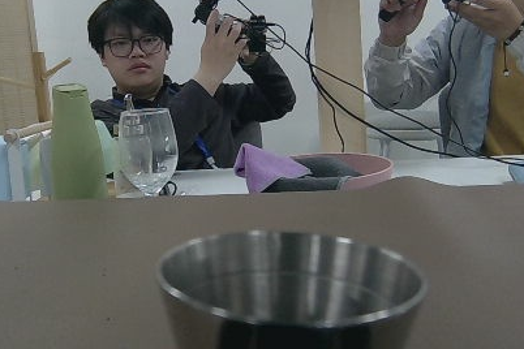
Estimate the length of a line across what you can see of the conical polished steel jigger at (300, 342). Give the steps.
Actual size ≈ 7.8 cm
Endpoints: (176, 342), (403, 342)
Size in the image = 403 - 176 = 227 px
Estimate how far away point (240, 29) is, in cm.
130.7
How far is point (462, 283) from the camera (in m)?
0.385
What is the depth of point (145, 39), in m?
1.478
